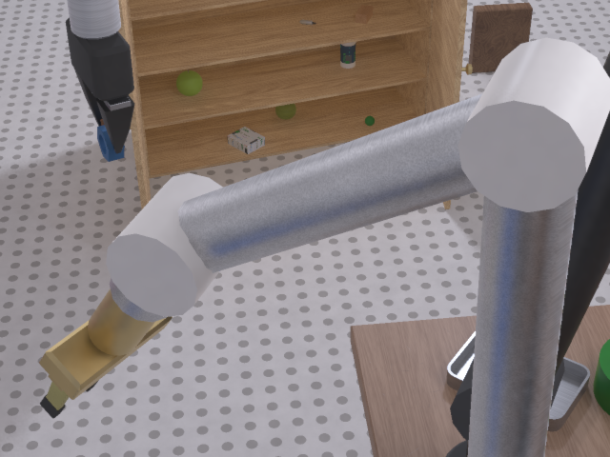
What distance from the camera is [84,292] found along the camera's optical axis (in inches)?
99.04

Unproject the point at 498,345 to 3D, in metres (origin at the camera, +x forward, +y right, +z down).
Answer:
(0.692, 0.125, 0.075)

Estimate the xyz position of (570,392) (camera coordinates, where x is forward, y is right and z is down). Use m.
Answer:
(1.242, 0.308, 0.191)

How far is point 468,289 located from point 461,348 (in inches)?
48.86

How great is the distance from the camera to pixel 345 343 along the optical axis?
236.6cm

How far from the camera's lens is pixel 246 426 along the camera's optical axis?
2177mm

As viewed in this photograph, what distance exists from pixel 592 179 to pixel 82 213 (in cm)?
209.8

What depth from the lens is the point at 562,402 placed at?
48.42 inches

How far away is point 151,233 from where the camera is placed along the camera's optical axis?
71.8 centimetres

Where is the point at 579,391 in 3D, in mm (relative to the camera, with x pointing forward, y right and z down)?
(1221, 313, 186)

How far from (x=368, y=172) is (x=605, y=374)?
659 mm

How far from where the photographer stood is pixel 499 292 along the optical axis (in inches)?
26.24

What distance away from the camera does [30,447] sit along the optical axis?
7.026ft

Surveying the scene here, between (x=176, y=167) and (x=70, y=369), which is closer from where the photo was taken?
(x=70, y=369)

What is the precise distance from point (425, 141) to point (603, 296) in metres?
1.962

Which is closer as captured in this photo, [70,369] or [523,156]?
[523,156]

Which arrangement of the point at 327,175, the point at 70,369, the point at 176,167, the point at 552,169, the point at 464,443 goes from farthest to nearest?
the point at 176,167 → the point at 464,443 → the point at 70,369 → the point at 327,175 → the point at 552,169

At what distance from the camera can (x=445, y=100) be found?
2.677 m

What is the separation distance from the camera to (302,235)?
27.17 inches

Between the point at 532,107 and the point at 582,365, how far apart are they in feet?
2.456

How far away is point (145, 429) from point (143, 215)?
150.7 centimetres

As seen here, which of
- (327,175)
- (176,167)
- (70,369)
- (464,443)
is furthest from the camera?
(176,167)

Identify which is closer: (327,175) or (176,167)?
(327,175)
